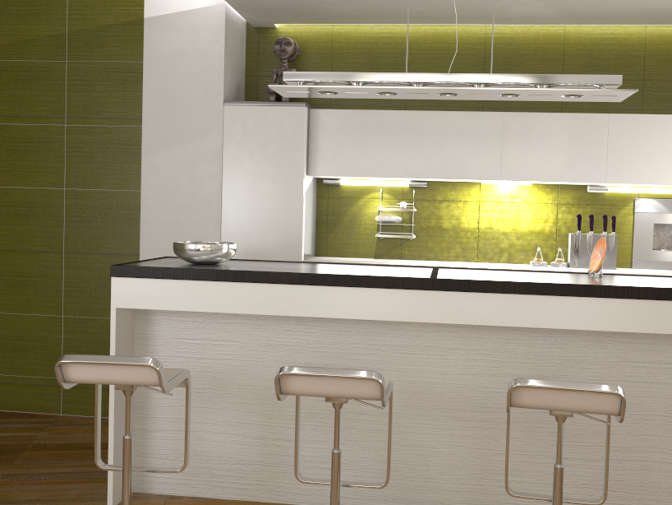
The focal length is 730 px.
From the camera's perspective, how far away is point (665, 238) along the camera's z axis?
4.71 metres

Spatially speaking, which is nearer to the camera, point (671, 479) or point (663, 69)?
point (671, 479)

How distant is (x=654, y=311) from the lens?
3.03 m

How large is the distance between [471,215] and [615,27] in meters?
1.55

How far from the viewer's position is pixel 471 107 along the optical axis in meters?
4.87

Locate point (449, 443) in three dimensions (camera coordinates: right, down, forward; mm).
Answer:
(533, 893, 3407)

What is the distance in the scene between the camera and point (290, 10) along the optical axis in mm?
4595

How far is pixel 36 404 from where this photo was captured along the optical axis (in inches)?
196

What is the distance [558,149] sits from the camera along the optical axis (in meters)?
4.48

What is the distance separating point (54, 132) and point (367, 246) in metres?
2.20

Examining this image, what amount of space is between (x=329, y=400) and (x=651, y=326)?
140 centimetres

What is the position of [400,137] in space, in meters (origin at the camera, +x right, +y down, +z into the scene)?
(0.41, -0.73, 4.63)

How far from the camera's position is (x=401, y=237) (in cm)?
489

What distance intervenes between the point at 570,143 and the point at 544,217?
584mm

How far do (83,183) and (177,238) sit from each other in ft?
2.39

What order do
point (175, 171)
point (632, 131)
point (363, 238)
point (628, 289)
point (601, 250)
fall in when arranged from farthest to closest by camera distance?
point (363, 238) > point (175, 171) > point (632, 131) > point (601, 250) > point (628, 289)

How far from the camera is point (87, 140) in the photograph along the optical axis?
481cm

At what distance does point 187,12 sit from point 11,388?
108 inches

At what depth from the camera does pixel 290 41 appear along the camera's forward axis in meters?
4.85

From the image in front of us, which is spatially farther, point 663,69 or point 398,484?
point 663,69

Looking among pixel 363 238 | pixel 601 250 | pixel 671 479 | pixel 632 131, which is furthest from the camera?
pixel 363 238

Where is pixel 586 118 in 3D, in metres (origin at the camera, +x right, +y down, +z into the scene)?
(1.56, -0.83, 4.44)

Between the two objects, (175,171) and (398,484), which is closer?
(398,484)
